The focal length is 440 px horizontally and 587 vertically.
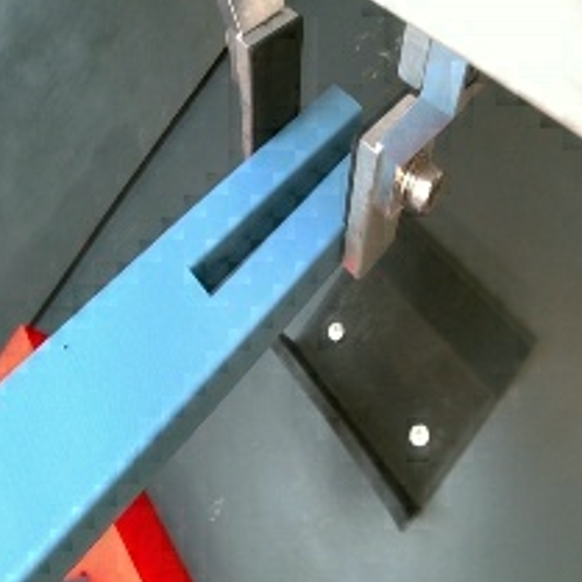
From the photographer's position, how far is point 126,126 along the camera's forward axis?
0.40m

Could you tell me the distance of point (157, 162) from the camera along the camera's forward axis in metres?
0.42

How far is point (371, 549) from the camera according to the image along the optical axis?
281 millimetres

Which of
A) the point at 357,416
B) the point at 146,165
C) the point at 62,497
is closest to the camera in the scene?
the point at 62,497

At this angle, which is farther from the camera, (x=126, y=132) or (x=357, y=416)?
(x=126, y=132)

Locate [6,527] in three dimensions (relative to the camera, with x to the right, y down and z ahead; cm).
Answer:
(-6.7, 4.2, 10.2)

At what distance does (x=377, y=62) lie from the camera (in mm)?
358

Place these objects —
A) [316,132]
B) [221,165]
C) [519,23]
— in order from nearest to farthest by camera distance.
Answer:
[519,23]
[316,132]
[221,165]

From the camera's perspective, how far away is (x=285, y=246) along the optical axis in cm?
13.9

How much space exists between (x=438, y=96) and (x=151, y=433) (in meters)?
0.10

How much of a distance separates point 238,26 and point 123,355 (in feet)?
0.28

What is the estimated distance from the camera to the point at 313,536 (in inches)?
11.61

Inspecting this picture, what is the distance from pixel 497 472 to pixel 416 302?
9.2cm

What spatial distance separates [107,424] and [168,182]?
0.32 meters

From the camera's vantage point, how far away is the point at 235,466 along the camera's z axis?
0.32 m

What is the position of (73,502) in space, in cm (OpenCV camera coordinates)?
(-5.3, 3.8, 10.5)

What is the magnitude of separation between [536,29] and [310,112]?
10.9cm

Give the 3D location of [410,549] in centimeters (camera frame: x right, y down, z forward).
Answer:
(7.5, 12.2, 27.3)

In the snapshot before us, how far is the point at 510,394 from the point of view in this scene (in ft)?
0.90

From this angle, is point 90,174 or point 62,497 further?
point 90,174

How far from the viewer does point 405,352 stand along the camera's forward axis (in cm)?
29.4

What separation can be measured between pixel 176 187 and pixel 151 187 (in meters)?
0.03

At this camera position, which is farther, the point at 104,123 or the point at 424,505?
the point at 104,123
